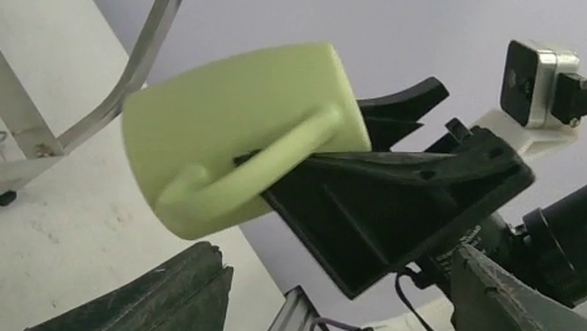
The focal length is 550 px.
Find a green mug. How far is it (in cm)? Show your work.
Position in the image: (264, 100)
Edges: (135, 178), (352, 92)
Span in pixels = sqrt((352 - 135)**2 + (178 - 92)**2) = 233 px
Real span ~ 10.0 cm
Depth = focal length * real span / span in pixels = 550 * 10.0 / 233 = 23.6 cm
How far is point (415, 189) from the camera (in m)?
0.24
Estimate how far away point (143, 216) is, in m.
0.62
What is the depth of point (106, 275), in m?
0.51
